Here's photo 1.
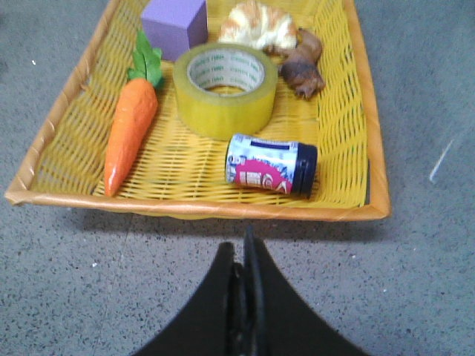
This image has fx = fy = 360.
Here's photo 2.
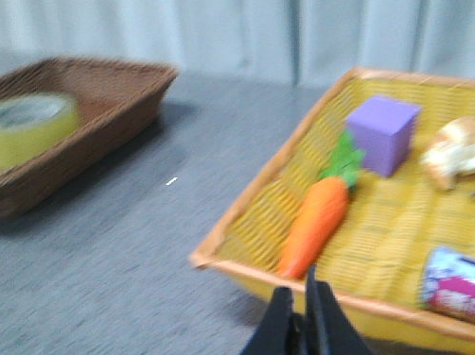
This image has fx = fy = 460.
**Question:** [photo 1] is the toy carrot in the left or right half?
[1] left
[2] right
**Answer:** 1

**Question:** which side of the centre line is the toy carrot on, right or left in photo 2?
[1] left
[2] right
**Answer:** 2

